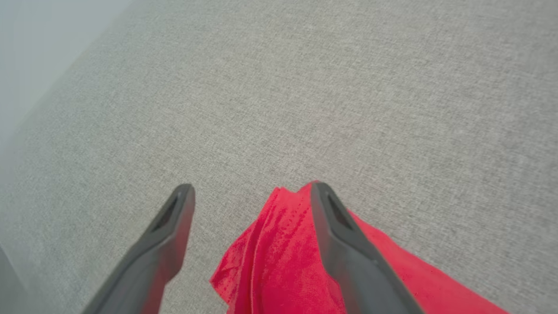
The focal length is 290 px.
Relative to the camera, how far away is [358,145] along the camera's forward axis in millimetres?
205

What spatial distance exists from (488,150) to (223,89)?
0.20 metres

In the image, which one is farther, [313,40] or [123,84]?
[123,84]

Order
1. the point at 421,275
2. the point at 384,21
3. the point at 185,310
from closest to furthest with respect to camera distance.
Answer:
the point at 421,275 → the point at 185,310 → the point at 384,21

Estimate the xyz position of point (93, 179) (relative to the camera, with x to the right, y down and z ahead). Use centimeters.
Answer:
(-18.0, 2.1, 26.2)

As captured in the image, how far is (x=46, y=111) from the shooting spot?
0.35 m

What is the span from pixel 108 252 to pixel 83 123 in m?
0.17

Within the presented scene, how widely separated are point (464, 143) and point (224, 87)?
188 mm

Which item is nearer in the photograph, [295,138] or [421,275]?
[421,275]

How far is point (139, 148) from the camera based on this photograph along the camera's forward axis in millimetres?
260

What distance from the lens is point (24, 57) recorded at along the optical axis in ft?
1.97

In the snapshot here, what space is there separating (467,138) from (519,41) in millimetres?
91

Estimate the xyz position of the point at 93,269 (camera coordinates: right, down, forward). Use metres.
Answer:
(-0.155, 0.095, 0.222)

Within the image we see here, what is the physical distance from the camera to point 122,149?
0.27m

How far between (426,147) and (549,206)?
0.07 metres

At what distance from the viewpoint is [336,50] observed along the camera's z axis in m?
0.25

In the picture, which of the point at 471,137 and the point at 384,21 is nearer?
the point at 471,137

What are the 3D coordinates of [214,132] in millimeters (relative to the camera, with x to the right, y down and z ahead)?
(-55, -21, 244)

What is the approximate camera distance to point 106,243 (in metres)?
0.23

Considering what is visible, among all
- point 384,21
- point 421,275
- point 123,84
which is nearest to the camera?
point 421,275

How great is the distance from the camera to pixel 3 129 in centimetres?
59.8

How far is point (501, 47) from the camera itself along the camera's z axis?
219mm

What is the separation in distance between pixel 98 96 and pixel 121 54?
0.224ft
